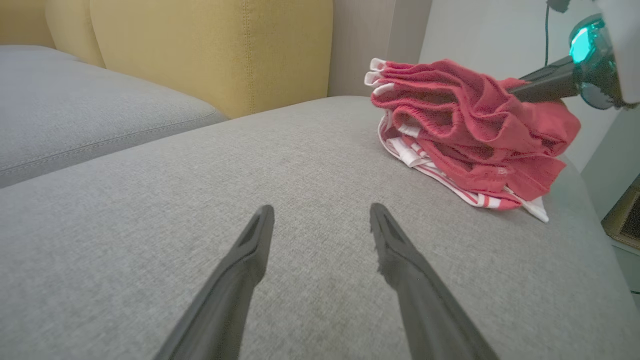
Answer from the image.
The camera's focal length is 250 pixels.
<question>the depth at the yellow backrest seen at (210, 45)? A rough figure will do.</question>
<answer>54 cm</answer>
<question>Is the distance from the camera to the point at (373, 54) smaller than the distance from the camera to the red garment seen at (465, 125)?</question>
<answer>No</answer>
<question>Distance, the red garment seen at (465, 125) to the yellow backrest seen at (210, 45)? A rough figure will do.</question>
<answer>57 cm</answer>
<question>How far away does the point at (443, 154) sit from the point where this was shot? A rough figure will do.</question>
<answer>23 cm</answer>
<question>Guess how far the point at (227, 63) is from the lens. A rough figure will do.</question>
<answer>53 cm</answer>
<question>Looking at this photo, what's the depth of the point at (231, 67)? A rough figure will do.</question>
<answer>53 cm</answer>
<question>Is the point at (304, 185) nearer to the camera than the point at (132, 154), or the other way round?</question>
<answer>The point at (304, 185)</answer>
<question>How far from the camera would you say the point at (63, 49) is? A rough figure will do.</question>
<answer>153 cm</answer>
